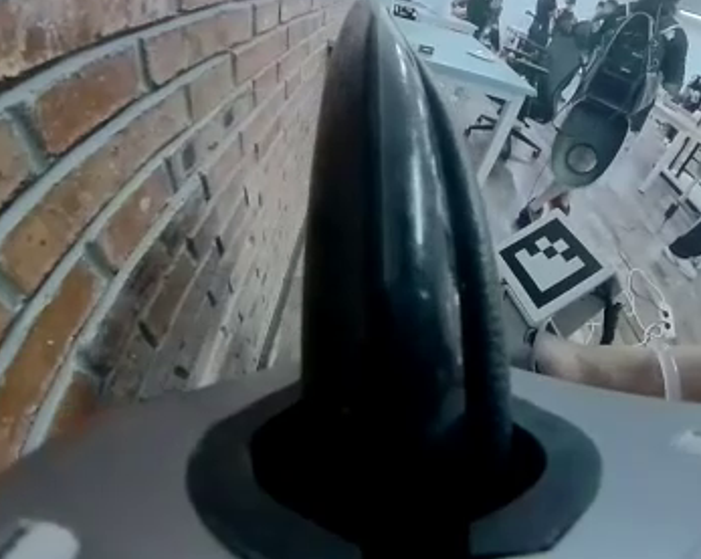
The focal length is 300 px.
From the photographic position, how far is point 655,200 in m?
1.984

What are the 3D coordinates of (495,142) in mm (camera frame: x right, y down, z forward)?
(612, -562, 1096)

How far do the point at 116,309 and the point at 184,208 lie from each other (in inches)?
5.56

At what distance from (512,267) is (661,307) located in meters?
1.950

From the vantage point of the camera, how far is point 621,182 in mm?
2075

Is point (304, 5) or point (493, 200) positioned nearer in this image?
point (304, 5)

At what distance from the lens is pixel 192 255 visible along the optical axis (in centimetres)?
39.0

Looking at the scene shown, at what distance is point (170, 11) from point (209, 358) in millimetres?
487

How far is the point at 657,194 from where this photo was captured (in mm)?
2070

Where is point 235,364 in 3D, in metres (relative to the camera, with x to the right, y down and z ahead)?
(-0.249, 0.189, 0.667)

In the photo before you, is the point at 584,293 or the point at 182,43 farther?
the point at 182,43

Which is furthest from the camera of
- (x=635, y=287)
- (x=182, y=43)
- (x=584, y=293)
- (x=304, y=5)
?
(x=635, y=287)

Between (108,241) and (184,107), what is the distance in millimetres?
159

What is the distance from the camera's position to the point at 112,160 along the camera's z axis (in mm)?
203

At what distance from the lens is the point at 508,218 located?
5.148 ft

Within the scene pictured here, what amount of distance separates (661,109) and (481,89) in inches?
101.60

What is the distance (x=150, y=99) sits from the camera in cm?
21.9

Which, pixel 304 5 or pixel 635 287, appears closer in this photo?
pixel 304 5

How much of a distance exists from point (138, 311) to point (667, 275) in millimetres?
2516

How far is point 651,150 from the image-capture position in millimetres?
2118

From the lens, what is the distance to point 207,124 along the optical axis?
1.078ft

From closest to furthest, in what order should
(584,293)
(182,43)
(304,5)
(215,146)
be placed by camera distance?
(584,293), (182,43), (215,146), (304,5)

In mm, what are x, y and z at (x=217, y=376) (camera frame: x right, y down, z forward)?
(-244, 184, 558)
